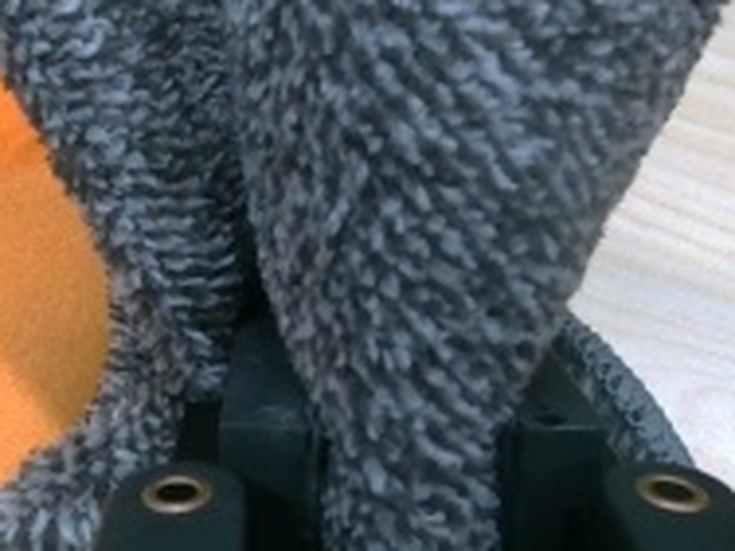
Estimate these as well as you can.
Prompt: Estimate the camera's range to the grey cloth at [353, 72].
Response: 2.6 inches or so.

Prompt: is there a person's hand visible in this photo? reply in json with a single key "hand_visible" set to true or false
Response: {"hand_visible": false}

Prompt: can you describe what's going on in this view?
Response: a fluffy grey fabric fills most of the view, bunched up and narrowing down between two black gripper fingers at the bottom. there's something bright orange on the left and a pale wood-grain surface on the right. each side of the gripper has a round hole with a brassy rim near the bottom edge.

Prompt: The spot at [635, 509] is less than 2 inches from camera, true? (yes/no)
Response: No

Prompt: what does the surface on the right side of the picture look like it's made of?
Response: pale, light-grained wood

